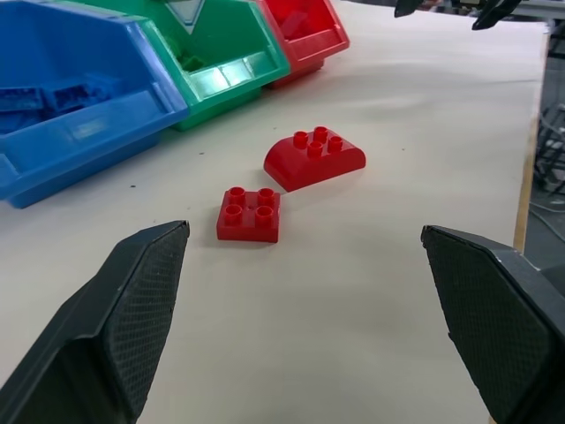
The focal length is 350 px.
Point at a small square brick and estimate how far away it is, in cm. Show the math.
Pixel: (249, 215)
Opposite edges: (219, 212), (279, 216)
Span in the image = sqrt((279 - 219)^2 + (216 - 212)^2) = 60 px
Actual span: about 3.1 cm
Distance = focal length * actual span / span in the image = 350 * 3.1 / 60 = 18.1 cm
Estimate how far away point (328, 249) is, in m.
0.178
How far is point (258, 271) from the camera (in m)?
0.165
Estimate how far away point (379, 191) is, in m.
0.218
